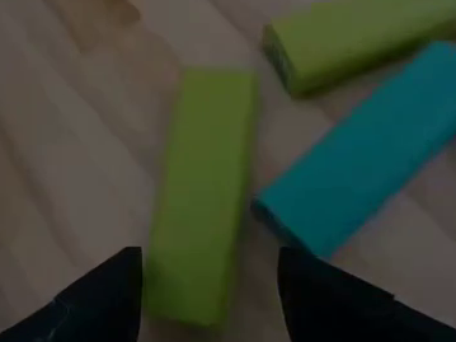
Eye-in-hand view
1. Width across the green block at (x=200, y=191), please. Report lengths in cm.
2.4 cm
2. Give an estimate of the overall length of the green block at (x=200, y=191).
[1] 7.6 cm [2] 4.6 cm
1
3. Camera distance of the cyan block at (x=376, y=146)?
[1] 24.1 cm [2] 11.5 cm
2
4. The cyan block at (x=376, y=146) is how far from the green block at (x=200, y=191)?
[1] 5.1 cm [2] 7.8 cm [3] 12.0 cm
1
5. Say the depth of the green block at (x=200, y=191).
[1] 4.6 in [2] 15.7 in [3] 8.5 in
1
